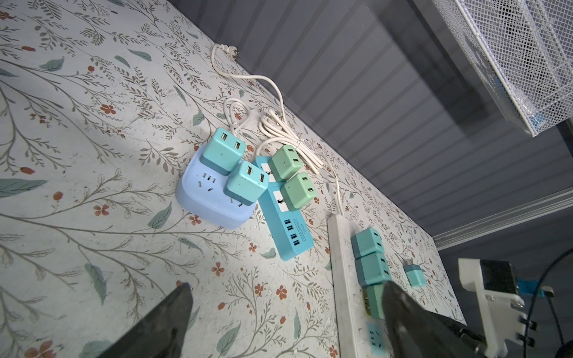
Relative to the green plug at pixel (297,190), is the gripper positioned on the left or the right in this image? Answer: Left.
Is the pale blue socket block at pixel (247,183) right or left of the gripper's fingertips from this viewpoint? Answer: Left.
For moving the pale blue socket block at pixel (247,183) to the white power strip at pixel (363,333), state the direction in the image: up or down. Answer: Down.
